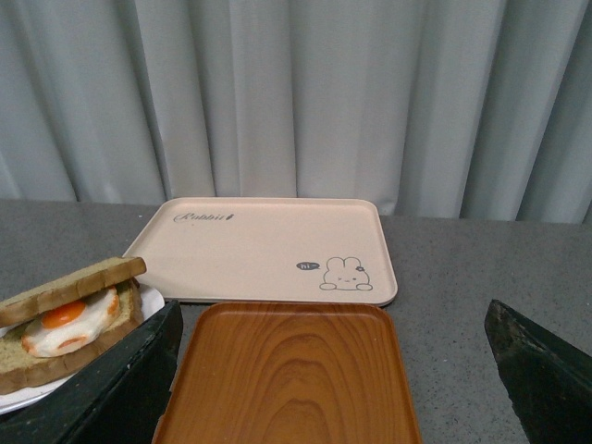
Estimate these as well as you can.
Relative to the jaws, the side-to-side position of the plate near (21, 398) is 244 millimeters to the left.
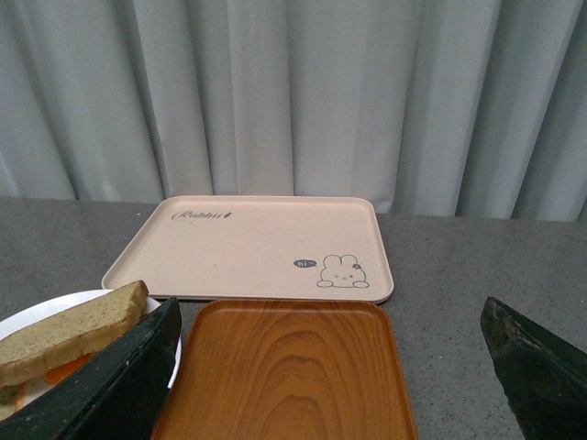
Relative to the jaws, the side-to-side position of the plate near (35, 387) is 258 millimeters to the left.
